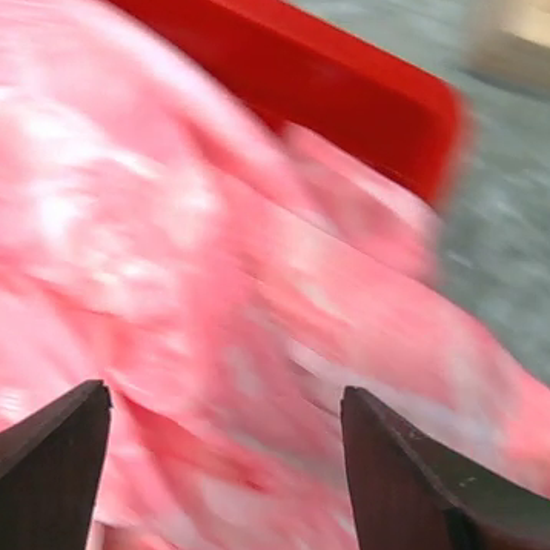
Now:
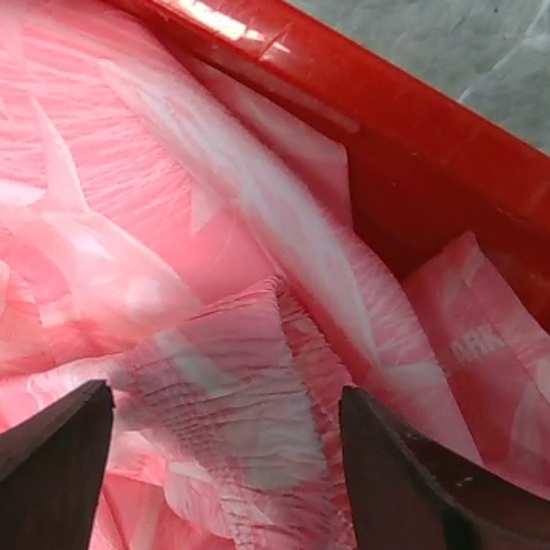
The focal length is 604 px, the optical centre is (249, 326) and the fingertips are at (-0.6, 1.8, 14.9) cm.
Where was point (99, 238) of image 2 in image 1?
[52, 118]
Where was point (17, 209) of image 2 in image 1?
out of view
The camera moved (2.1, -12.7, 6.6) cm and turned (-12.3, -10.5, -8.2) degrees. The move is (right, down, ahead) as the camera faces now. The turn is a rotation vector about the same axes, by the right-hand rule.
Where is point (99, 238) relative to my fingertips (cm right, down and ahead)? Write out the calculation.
Match in image 1: (52, 118)
Lens distortion: small
With the camera's turn undone = (52, 118) rotated by (12.3, 10.5, 8.2) degrees = (197, -50)
Shift in y = -50 − 238 = -288 px
Pixels from centre = -50 − 326 = -376 px
Depth = (focal length × move down − pixels from centre × move ahead) / shift = (604 × (-12.7) − (-376) × 6.6) / (-288) = (-7670.8 − (-2481.6)) / (-288) = -5189.2 / (-288) = 18.0 cm
Right of the camera = (x − centre x) × depth / focal length = (99 − 249) × 18.0 / 604 = -4.5 cm
Down from the camera = (y − centre y) × depth / focal length = (238 − 326) × 18.0 / 604 = -2.6 cm
From the fingertips = (right, down, depth) − fingertips = (-4.5, -2.6, 18.0) − (-0.6, 1.8, 14.9) = (-3.9, -4.4, 3.1) cm
Between the fingers? no
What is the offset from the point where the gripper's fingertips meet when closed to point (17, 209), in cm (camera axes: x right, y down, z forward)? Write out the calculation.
Match in image 1: out of view, so can't triangulate
Depth by eye ≈ 18.0 cm
Right of the camera = (x − centre x) × depth / focal length = (17 − 249) × 18.0 / 604 = -6.9 cm
Down from the camera = (y − centre y) × depth / focal length = (209 − 326) × 18.0 / 604 = -3.5 cm
From the fingertips = (right, down, depth) − fingertips = (-6.9, -3.5, 18.0) − (-0.6, 1.8, 14.9) = (-6.3, -5.3, 3.1) cm
Between the fingers? no
